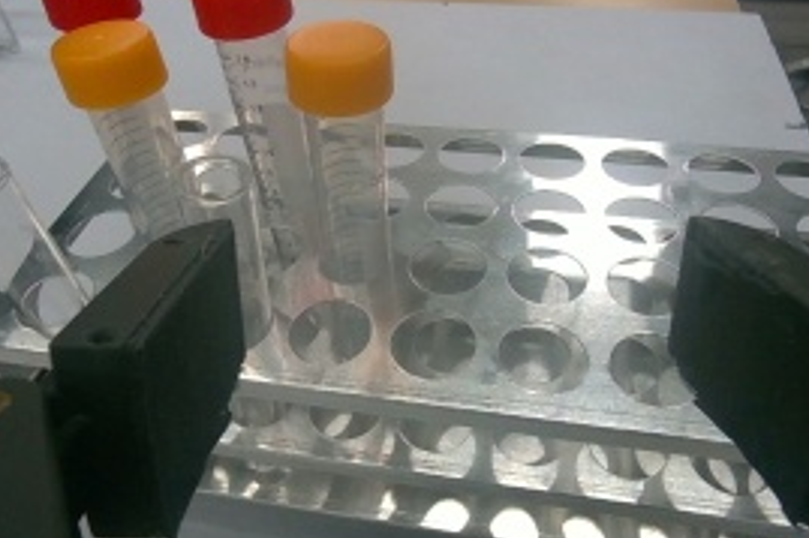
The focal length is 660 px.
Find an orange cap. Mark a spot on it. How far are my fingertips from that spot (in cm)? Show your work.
Where the fingertips would meet: pixel (463, 305), depth ~ 11.2 cm
Orange cap: pixel (338, 49), depth ~ 12.4 cm
Forward = object depth - fingertip depth = 12.4 - 11.2 = 1.2 cm
Right of the fingertips ~ -2.3 cm
Down from the fingertips ~ -4.8 cm
Distance = sqrt(forward**2 + right**2 + down**2) = sqrt(1.2**2 + (-2.3)**2 + (-4.8)**2) = 5.5 cm
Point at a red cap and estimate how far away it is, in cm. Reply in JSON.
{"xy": [242, 1], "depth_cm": 13.6}
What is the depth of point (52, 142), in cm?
34.1
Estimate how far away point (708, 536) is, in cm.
13.7
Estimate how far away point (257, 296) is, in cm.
15.6
